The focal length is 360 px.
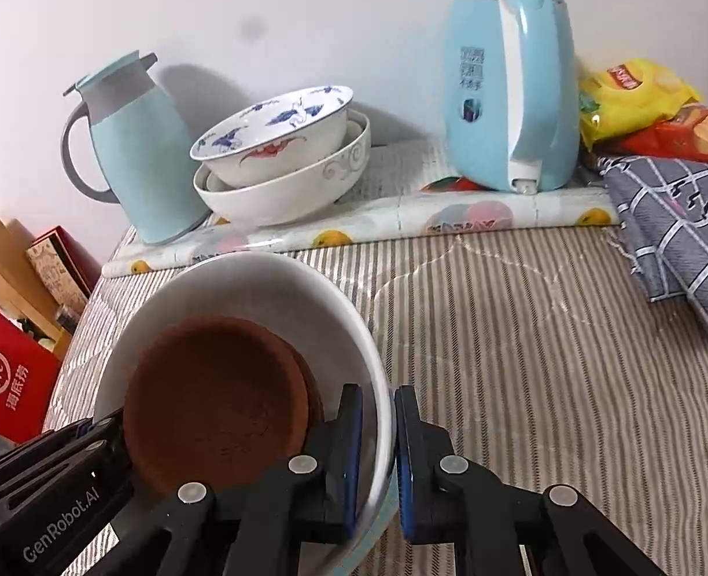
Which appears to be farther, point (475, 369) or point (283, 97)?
point (283, 97)

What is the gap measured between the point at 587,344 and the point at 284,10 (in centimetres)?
46.2

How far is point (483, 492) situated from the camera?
64 millimetres

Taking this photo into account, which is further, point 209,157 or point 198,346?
point 209,157

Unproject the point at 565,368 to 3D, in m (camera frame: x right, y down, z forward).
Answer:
(0.149, 0.056, 0.215)

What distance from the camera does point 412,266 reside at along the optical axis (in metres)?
0.305

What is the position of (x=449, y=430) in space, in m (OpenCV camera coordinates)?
(0.061, 0.092, 0.212)

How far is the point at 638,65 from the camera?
25.9cm

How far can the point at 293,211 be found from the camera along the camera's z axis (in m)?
0.320

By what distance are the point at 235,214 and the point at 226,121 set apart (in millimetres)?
155

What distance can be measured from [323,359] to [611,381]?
208mm

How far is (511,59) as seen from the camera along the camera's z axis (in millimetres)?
220

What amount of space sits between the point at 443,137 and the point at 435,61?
106 mm

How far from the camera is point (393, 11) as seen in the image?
320 millimetres

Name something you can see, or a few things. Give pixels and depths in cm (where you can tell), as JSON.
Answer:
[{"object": "brown bowl", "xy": [215, 402], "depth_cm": 12.2}, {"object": "blue kettle", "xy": [510, 84], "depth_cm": 23.8}, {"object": "red bag", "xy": [7, 373]}]

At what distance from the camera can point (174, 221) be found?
0.402 meters

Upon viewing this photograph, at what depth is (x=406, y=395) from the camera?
10.3cm
